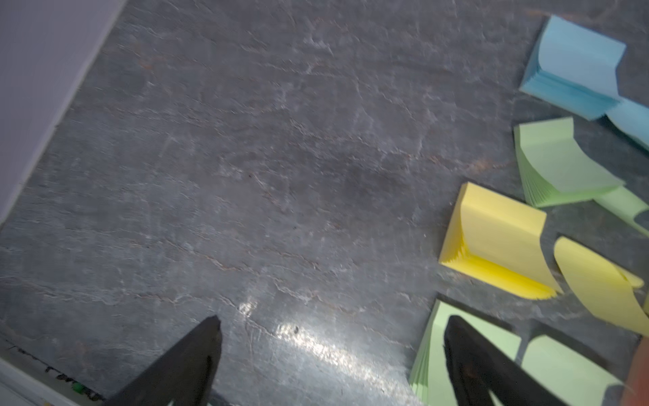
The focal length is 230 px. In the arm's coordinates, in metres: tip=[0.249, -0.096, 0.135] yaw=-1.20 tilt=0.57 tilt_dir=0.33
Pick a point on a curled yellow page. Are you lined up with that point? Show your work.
Curled yellow page: at (492, 241)
Spot straight below the gripper: (324, 271)
Gap right in the image ≈ 0.143 m
Gap up in the image ≈ 0.027 m
Image right, in the arm's axes = (cos(yaw), sin(yaw)) = (cos(-1.20), sin(-1.20)) = (0.362, -0.932)
Image up, in the arm's axes = (-sin(yaw), cos(yaw)) = (0.932, 0.362)
Move = gap right * image right + gap up * image up = 0.143 * (0.362, -0.932) + 0.027 * (0.932, 0.362) = (0.077, -0.124) m
New position = tip + move = (0.249, -0.096) + (0.077, -0.124) = (0.326, -0.220) m
Length of the move = sqrt(0.077^2 + (-0.124)^2) = 0.146 m
Lined up (within 0.02 m)? 0.146 >= 0.02, so no
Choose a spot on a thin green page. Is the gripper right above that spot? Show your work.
Thin green page: at (562, 176)
Spot straight below the gripper: (324, 271)
Gap right in the image ≈ 0.210 m
Gap up in the image ≈ 0.079 m
Image right, in the arm's axes = (cos(yaw), sin(yaw)) = (cos(-1.20), sin(-1.20)) = (0.362, -0.932)
Image up, in the arm's axes = (-sin(yaw), cos(yaw)) = (0.932, 0.362)
Move = gap right * image right + gap up * image up = 0.210 * (0.362, -0.932) + 0.079 * (0.932, 0.362) = (0.150, -0.167) m
New position = tip + move = (0.249, -0.096) + (0.150, -0.167) = (0.399, -0.263) m
Length of the move = sqrt(0.150^2 + (-0.167)^2) = 0.224 m
Lined up (within 0.02 m)? 0.224 >= 0.02, so no
